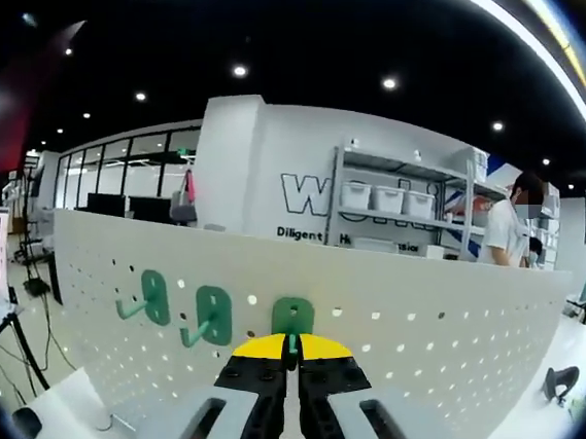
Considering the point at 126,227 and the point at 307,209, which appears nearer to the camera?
the point at 126,227

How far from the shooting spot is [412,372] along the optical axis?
11.5 centimetres

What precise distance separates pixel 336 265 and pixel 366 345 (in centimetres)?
6.0

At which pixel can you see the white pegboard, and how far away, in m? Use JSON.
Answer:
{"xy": [422, 334], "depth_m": 0.114}

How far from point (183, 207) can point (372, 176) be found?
2210 mm

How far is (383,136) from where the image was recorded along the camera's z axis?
8.135 ft

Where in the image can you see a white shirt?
[502, 243]

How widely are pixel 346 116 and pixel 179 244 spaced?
9.337 ft

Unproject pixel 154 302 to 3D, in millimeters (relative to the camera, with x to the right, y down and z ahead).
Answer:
(-105, 61, 132)

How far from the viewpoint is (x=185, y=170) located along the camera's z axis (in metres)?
3.136

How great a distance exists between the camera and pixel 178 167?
3158mm

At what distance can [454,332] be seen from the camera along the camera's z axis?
0.367 feet

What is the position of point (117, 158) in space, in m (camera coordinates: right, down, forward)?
(-3.646, -1.352, 3.342)

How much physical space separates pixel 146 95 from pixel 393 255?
12.994ft

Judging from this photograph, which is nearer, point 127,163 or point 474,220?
point 474,220

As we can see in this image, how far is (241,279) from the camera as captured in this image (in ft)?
0.407

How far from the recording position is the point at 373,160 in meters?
2.055

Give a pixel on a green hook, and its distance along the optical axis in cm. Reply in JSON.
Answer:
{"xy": [293, 322], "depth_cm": 12.0}

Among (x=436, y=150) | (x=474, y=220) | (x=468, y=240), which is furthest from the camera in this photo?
(x=436, y=150)

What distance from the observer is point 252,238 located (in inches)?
4.84
